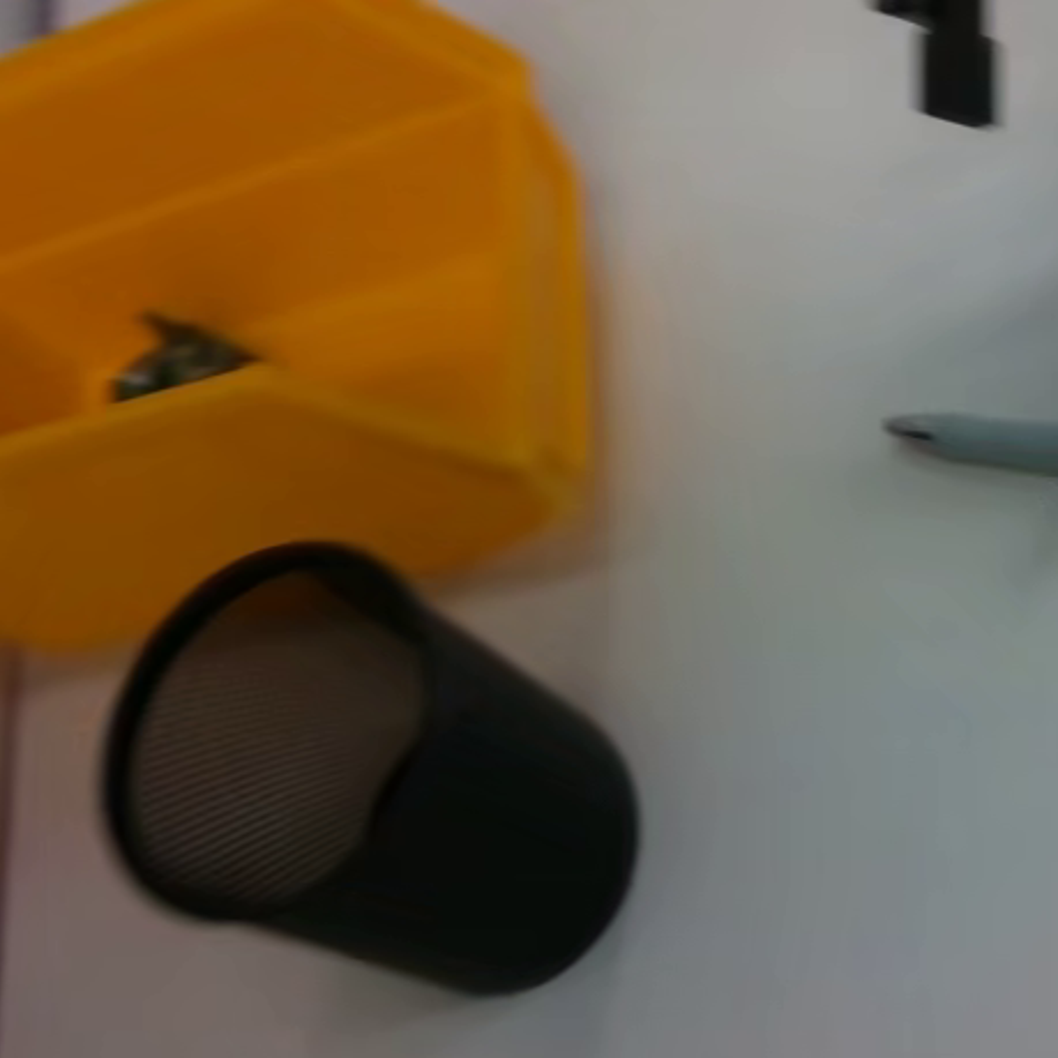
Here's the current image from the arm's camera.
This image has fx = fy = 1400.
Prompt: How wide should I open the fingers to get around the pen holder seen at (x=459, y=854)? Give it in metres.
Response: 0.074 metres

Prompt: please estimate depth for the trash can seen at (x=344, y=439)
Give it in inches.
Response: 13.2 inches

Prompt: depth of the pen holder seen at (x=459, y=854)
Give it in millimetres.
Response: 297 millimetres

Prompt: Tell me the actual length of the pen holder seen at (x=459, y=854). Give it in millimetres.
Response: 127 millimetres

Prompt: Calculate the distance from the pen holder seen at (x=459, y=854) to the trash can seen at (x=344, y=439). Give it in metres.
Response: 0.105 metres

